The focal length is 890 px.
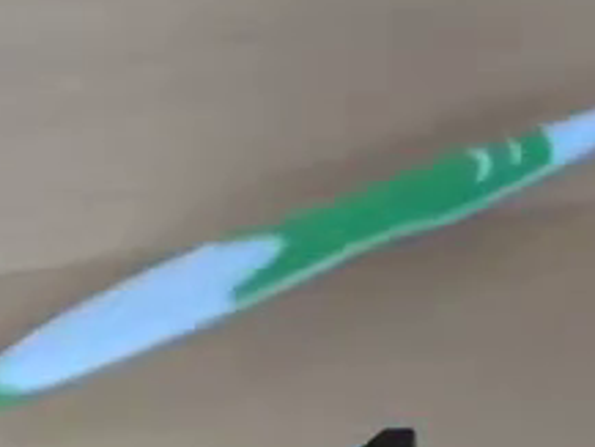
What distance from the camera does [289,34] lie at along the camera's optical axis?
15.8 centimetres

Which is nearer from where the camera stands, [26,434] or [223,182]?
[223,182]

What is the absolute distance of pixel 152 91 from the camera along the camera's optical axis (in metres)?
0.165

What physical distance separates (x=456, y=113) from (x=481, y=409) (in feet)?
0.190

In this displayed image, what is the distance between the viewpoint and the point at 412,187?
16.0 cm

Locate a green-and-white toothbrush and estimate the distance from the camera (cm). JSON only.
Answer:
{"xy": [451, 182], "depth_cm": 15.8}

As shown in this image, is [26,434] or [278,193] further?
[26,434]

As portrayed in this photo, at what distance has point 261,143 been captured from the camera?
16.4cm

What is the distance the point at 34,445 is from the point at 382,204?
87mm

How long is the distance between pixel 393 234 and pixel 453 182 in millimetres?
15

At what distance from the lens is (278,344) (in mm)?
173

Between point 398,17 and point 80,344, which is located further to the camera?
point 80,344

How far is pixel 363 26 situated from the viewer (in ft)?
0.510

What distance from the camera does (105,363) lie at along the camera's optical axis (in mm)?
176

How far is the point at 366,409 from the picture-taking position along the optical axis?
174 mm

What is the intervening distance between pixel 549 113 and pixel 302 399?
0.072 meters

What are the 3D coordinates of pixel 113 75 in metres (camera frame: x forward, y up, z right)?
(0.165, 0.025, -0.030)

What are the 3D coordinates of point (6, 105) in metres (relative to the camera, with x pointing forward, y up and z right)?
(0.170, 0.020, -0.049)
